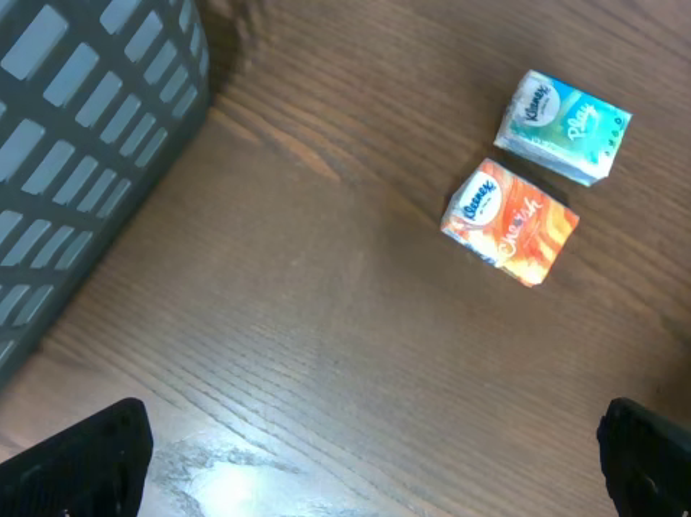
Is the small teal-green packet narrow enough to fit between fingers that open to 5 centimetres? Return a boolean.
False

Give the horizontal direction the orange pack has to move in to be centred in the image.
Left

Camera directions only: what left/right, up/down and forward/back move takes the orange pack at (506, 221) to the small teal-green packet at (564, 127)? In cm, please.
Right by 4.0 centimetres, then up by 6.2 centimetres, then forward by 0.7 centimetres

